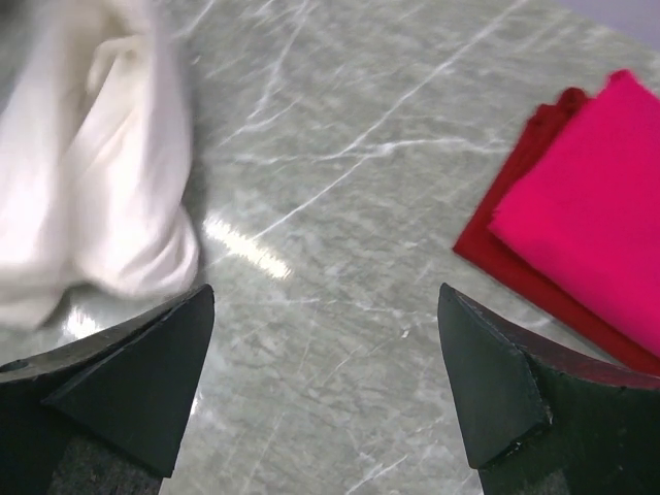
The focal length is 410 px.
how far is point (495, 291) from point (381, 204) in real life
Answer:
about 13.4 cm
What is the direct line distance between point (192, 271) and point (170, 165)?
Answer:
about 9.5 cm
Report the depth value at point (170, 165).
Answer:
about 35.2 cm
